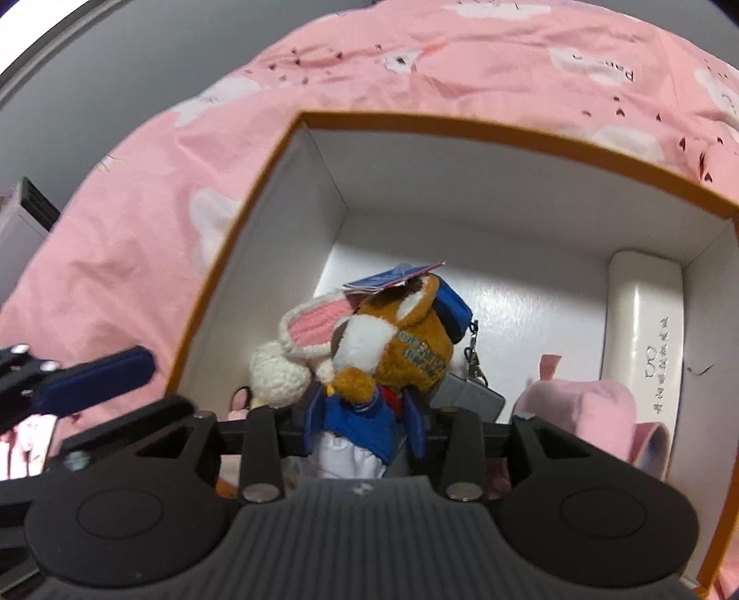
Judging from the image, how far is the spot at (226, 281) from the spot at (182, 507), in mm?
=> 143mm
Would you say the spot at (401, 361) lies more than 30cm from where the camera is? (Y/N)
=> N
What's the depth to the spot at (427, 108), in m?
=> 0.313m
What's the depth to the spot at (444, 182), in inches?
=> 8.7in
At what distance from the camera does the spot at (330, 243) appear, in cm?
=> 27.8cm
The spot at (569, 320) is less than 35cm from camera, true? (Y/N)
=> Y
